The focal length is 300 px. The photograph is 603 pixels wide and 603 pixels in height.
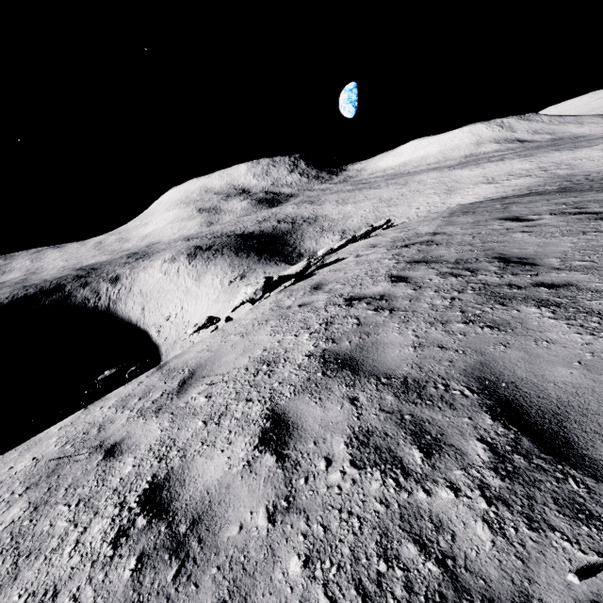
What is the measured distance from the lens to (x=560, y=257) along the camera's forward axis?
16.3 feet

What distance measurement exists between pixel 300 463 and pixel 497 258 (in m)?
5.36

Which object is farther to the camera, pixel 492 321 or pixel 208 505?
pixel 492 321

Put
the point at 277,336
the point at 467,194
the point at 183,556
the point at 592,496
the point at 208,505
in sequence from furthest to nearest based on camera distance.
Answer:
the point at 467,194 > the point at 277,336 > the point at 208,505 > the point at 183,556 > the point at 592,496

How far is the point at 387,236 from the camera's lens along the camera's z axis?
38.5 feet

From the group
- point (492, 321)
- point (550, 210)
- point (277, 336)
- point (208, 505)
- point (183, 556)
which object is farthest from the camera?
point (550, 210)

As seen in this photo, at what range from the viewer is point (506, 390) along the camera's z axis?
2502 millimetres

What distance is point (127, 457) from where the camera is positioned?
310cm

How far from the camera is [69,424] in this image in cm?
445

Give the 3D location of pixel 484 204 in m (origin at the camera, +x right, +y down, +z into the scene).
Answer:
(7.89, -4.16, 12.98)

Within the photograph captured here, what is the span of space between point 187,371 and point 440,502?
13.7 feet

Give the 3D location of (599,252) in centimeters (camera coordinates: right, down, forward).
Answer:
(474, -79, 480)

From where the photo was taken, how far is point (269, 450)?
249 centimetres

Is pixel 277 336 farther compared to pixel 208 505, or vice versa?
pixel 277 336

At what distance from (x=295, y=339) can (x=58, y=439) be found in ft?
11.4

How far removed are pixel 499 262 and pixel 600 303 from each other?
2.16 metres

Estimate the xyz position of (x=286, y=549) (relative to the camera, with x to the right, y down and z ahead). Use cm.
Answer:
(-8, 144, 175)

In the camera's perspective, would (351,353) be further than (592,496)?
Yes

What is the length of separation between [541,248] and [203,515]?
22.0 feet

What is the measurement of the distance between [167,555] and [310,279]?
769 cm

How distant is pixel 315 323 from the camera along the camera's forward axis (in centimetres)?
500

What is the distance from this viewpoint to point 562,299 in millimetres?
3686

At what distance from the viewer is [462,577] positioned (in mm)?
1451
